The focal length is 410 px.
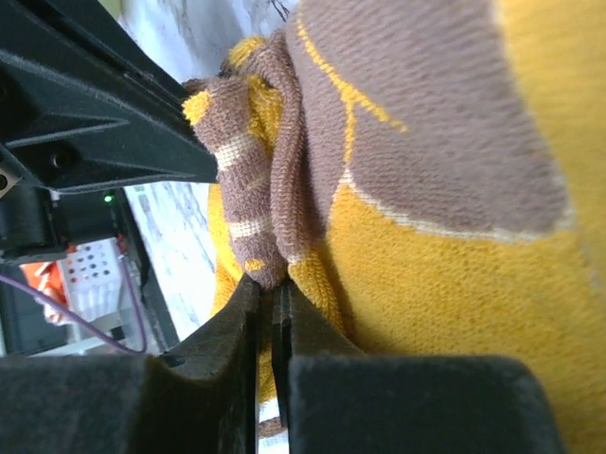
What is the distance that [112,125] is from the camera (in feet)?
0.41

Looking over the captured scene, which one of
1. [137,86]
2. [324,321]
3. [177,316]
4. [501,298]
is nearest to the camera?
[501,298]

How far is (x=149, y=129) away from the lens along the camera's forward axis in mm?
123

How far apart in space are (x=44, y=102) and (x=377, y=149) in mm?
111

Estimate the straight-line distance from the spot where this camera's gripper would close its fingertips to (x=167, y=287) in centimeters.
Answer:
25.8

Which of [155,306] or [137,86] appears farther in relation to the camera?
[155,306]

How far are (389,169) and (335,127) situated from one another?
0.71 inches

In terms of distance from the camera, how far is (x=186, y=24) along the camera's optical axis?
0.19 m

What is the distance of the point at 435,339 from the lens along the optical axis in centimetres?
8.6

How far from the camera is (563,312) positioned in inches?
2.50

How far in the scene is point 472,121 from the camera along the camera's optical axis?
0.06 metres

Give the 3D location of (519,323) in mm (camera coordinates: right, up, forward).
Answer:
(37, -17, 71)

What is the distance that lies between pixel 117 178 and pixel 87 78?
4.0 cm

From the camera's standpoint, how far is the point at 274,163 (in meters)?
0.11

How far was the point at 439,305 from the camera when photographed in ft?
0.27

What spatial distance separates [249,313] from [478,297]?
0.05 meters

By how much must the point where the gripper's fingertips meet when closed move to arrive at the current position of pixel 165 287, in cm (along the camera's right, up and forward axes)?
(-12.2, -3.8, 24.0)

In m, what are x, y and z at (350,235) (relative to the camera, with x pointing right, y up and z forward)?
(0.012, -0.002, 0.102)

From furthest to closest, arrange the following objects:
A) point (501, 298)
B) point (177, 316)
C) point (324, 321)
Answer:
point (177, 316) > point (324, 321) > point (501, 298)

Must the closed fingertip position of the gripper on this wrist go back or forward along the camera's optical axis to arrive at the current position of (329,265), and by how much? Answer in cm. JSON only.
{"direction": "back", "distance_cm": 3.6}

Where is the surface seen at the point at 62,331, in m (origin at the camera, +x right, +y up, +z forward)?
(-1.194, -0.520, 1.996)

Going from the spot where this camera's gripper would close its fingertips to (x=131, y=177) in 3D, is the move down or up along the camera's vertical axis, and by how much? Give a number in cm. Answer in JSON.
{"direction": "up", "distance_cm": 3.7}

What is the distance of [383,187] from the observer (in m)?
0.09

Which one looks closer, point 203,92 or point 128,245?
point 203,92

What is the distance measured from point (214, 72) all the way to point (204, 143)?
7.8 cm

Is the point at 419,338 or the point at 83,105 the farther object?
the point at 83,105
